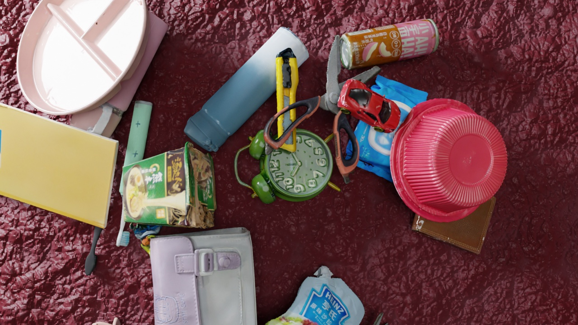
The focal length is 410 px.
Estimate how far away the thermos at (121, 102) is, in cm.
60.6
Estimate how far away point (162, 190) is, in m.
0.541
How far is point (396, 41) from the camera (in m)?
0.630
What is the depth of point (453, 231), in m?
0.659
